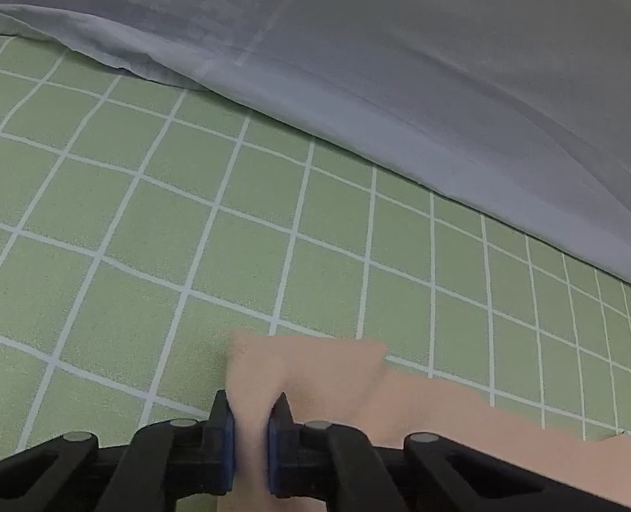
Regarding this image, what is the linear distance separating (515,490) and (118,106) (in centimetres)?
23.6

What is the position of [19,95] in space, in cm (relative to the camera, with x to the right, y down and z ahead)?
(-14.9, -8.7, 20.7)

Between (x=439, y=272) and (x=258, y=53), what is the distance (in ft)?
0.53

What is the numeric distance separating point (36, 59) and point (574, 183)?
0.36 meters

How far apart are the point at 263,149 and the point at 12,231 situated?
131 millimetres

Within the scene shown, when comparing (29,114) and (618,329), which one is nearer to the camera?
(29,114)

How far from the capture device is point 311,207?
0.24 m

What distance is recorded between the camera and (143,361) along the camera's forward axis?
166mm

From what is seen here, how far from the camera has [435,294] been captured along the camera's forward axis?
0.24 meters

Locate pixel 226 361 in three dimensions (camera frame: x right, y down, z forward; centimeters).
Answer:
(-3.2, 3.8, 17.1)

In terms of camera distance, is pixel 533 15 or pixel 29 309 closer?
pixel 29 309

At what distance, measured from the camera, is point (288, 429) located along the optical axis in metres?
0.11

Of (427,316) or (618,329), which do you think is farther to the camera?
(618,329)

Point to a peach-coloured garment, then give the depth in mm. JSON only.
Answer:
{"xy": [317, 374], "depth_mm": 174}

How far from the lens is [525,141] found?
30.1cm

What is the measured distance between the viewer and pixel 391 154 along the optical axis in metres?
0.27

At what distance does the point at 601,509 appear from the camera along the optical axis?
0.06 m

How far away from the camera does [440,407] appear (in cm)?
19.8

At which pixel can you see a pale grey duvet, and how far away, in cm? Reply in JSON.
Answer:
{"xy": [383, 44], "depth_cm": 26.4}
